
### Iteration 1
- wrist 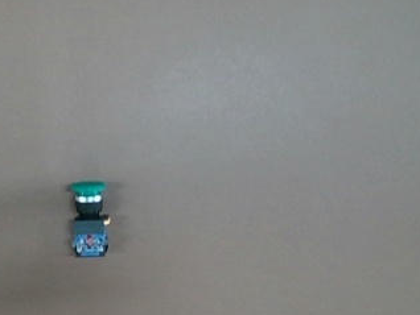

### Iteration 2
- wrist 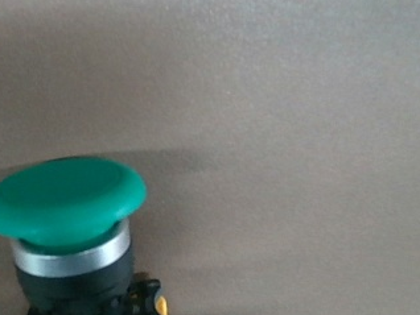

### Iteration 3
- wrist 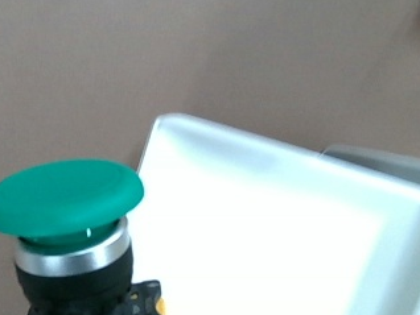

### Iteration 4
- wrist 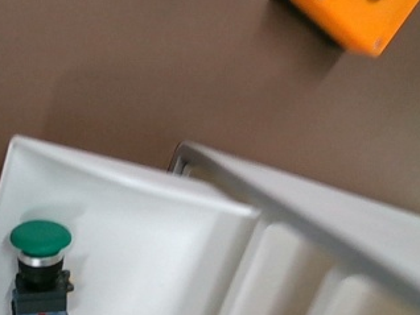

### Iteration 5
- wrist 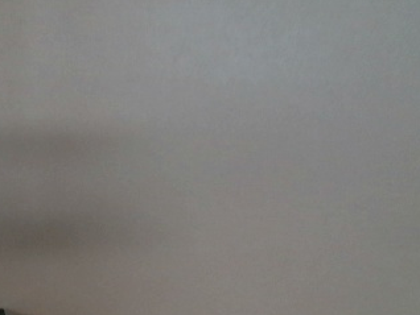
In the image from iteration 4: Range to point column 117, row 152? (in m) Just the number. 0.423
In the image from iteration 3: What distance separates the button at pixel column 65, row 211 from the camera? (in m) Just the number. 0.116
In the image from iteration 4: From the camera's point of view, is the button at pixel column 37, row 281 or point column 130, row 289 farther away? point column 130, row 289
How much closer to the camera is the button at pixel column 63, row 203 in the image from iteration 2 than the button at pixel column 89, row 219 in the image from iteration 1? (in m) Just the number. 0.415
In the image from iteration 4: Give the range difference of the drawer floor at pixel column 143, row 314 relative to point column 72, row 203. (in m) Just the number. 0.050
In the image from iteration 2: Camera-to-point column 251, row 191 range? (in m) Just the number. 0.146
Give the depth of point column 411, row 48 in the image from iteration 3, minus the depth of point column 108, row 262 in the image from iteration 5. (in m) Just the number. -0.130
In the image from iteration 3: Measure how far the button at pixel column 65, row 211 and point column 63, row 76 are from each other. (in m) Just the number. 0.252
